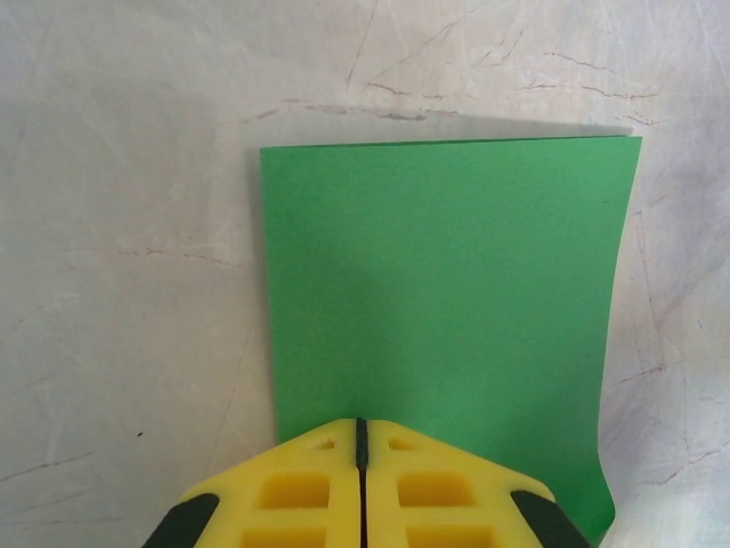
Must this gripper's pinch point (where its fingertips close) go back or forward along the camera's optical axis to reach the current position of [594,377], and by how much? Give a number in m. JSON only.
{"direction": "forward", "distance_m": 0.037}

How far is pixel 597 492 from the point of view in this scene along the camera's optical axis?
0.476 feet

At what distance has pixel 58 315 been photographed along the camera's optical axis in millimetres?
65

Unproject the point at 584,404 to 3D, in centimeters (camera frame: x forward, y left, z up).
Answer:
(13.0, -6.6, -3.8)

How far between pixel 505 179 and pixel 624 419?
99 mm

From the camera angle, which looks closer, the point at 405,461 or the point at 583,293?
the point at 405,461

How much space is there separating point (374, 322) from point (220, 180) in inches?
1.55

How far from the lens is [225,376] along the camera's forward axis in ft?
0.258

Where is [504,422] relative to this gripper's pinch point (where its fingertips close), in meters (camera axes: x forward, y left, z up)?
(0.021, -0.036, -0.002)

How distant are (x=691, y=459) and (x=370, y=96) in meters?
0.190

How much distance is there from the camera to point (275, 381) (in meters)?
0.083

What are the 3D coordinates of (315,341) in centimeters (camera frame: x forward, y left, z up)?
(8.5, 0.8, -1.3)

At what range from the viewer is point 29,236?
0.061 metres

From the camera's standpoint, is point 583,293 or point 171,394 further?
point 583,293

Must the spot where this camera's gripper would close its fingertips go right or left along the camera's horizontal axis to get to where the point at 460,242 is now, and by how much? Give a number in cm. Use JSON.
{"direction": "right", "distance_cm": 2.0}

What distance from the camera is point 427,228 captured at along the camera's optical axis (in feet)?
0.292

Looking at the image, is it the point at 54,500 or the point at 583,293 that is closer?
the point at 54,500

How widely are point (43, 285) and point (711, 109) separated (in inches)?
6.62

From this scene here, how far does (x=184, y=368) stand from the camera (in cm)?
7.5

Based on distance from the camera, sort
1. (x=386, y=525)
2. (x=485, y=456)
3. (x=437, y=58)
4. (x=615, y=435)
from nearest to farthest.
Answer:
(x=386, y=525), (x=437, y=58), (x=485, y=456), (x=615, y=435)

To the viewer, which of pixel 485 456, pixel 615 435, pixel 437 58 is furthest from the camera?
pixel 615 435

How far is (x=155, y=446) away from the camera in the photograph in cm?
7.6

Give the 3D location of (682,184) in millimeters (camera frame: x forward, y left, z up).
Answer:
(130, -95, 27)

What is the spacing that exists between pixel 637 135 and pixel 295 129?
93mm

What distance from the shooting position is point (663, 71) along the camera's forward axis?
0.115m

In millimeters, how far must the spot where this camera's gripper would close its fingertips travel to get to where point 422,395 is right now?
17
